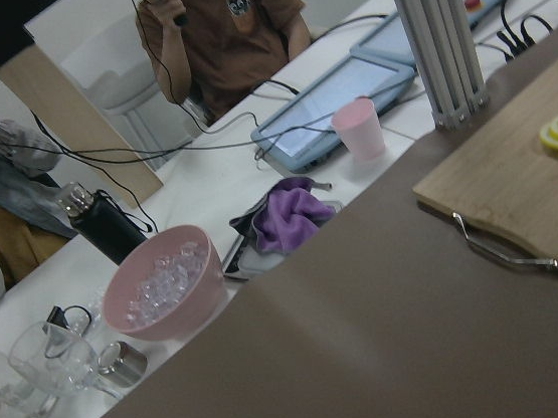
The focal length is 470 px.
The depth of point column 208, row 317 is 663 millimeters.
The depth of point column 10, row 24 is 851 millimeters.
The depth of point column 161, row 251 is 768 millimeters.
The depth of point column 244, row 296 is 557 millimeters.
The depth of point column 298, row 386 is 446 millimeters.
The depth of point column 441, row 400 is 373 millimeters.
